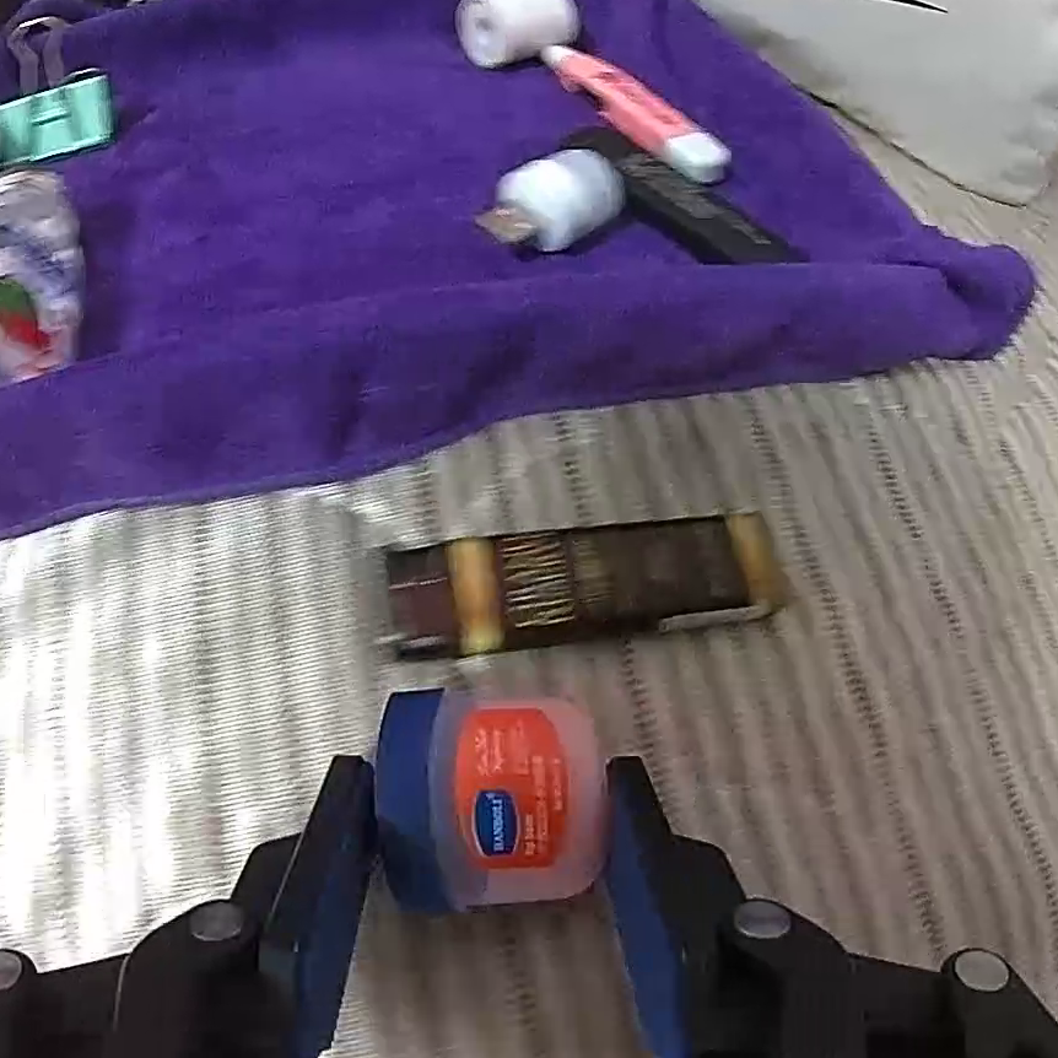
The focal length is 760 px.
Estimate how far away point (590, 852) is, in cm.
11.0
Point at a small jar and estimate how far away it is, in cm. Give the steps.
Position in the image: (485, 784)
Edge pixels: (375, 807), (604, 784)
Size in the image = √((604 - 375)² + (807 - 784)²) = 230 px
True size ≈ 3.5 cm
Distance = focal length × true size / size in the image = 760 × 3.5 / 230 = 11.6 cm
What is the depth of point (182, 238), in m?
0.181
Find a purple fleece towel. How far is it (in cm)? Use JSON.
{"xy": [308, 363], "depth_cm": 12.6}
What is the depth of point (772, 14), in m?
0.217
